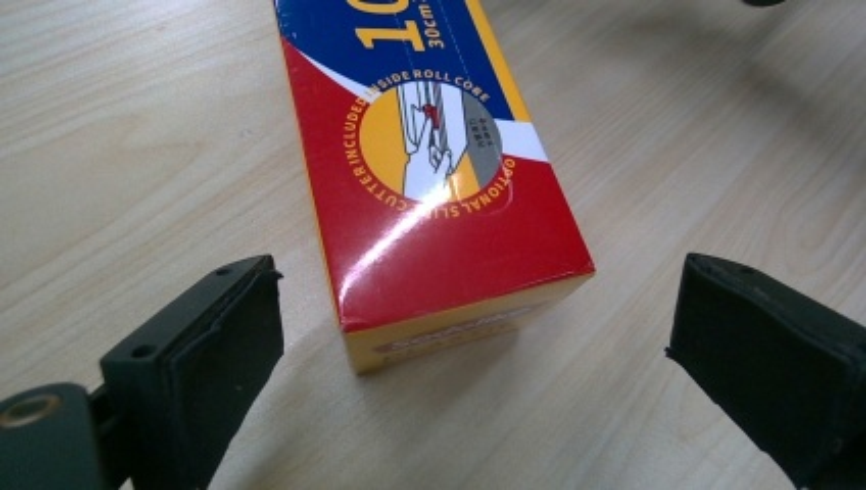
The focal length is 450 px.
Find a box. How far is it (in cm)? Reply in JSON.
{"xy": [456, 250], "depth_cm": 8.9}
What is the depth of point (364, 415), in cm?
12.4
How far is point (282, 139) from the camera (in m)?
0.152
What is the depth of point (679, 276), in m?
0.160
